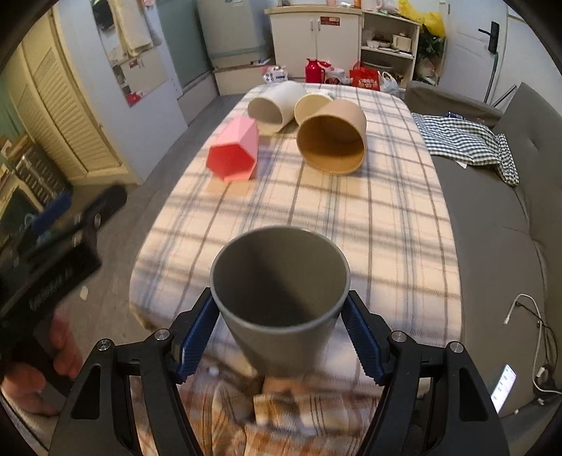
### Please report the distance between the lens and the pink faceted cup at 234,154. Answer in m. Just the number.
0.250

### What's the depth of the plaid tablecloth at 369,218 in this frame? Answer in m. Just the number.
0.237

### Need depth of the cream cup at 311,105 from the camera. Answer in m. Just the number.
0.294

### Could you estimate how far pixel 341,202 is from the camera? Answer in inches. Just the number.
9.9

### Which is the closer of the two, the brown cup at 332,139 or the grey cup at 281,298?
grey cup

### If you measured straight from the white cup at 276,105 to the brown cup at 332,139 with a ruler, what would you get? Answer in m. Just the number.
0.102

